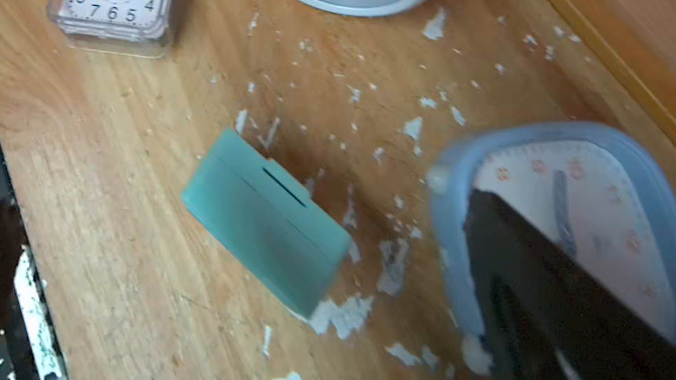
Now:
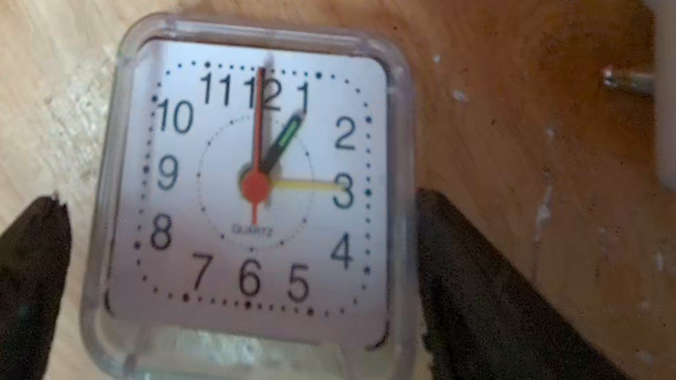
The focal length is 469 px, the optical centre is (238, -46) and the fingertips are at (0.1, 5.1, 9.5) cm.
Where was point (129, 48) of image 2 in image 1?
out of view
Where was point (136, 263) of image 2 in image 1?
[69, 7]
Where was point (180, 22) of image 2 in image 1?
out of view
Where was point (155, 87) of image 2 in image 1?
out of view
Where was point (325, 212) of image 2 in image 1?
out of view
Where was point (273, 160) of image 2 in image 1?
out of view
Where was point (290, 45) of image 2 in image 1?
out of view
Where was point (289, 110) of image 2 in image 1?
out of view
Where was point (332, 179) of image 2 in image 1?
out of view
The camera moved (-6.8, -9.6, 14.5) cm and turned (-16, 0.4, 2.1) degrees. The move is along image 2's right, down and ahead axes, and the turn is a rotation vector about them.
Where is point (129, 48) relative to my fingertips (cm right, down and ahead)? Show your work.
Match in image 1: out of view, so can't triangulate
Estimated depth ≈ 11.2 cm
Right of the camera = (x - centre x) × depth / focal length = (129 - 238) × 11.2 / 469 = -2.6 cm
Down from the camera = (y - centre y) × depth / focal length = (48 - (-46)) × 11.2 / 469 = 2.2 cm
Offset = (right, down, depth) - fingertips = (-2.6, 2.2, 11.2) - (0.1, 5.1, 9.5) = (-2.7, -2.9, 1.7) cm
Between the fingers? no
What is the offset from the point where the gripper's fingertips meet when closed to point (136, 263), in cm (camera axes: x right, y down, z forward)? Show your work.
Match in image 1: (69, 7)
Lens distortion: small
With the camera's turn undone = (69, 7) rotated by (16, -0.4, -2.1) degrees = (64, -119)
Disparity in y = -119 - 263 = -382 px
Pixels from centre = -119 - (-46) = -73 px
Depth = (focal length × move down - pixels from centre × move ahead) / disparity = (469 × (-9.6) - (-73) × 14.5) / (-382) = (-4502.4 - (-1058.5)) / (-382) = -3443.9 / (-382) = 9.0 cm
Right of the camera ≈ -1.9 cm
Down from the camera ≈ 5.6 cm
Offset = (right, down, depth) - fingertips = (-1.9, 5.6, 9.0) - (0.1, 5.1, 9.5) = (-2.0, 0.5, -0.5) cm
Between the fingers? maybe
